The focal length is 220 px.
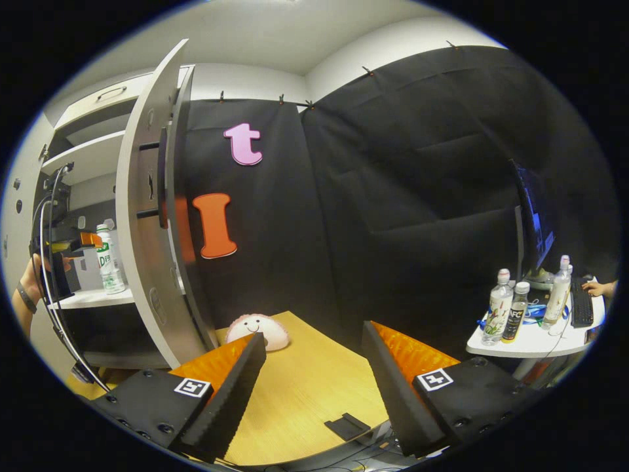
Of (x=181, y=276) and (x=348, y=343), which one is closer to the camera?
(x=181, y=276)

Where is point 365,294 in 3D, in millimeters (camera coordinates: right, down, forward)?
(260, 332, 1006)

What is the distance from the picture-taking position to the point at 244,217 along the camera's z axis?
36.33 inches

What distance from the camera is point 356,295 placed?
1.04 metres

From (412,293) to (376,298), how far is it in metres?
0.19

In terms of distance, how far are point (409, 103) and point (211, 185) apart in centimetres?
99.0

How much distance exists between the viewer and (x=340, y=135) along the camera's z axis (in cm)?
101.6

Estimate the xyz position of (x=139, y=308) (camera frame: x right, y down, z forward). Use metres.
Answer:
(-0.183, 0.085, 0.150)

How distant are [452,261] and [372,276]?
39.5 cm

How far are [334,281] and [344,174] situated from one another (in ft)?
2.15

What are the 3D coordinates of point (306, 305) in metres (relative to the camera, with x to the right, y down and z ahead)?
(-0.038, 0.422, 1.062)

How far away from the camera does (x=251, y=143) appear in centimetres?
95.7

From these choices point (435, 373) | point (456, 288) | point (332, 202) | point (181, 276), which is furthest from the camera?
point (332, 202)

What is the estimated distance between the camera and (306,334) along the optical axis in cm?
74.1

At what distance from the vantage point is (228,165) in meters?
0.89

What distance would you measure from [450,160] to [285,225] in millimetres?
819

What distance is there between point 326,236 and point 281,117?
85.1cm

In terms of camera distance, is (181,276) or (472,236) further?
(472,236)

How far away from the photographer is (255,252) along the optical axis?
0.94 metres

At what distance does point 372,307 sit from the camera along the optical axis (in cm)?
98.0

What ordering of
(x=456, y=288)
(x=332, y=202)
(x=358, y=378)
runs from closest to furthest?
(x=358, y=378) < (x=456, y=288) < (x=332, y=202)

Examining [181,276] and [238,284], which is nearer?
[181,276]

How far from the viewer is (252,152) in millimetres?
956
